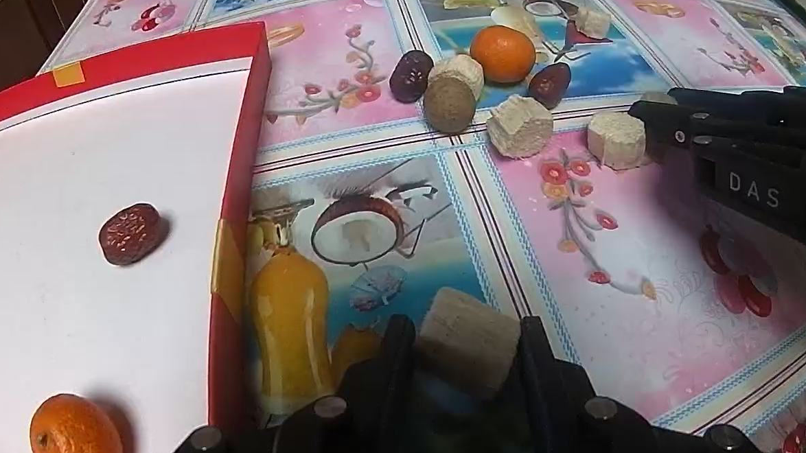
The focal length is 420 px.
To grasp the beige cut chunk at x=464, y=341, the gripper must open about 2.6 centimeters.
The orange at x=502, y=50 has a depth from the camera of 18.3 centimeters.
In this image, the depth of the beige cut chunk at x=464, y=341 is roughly 10.7 centimeters.
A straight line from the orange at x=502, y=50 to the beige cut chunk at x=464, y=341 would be 13.4 centimeters long.
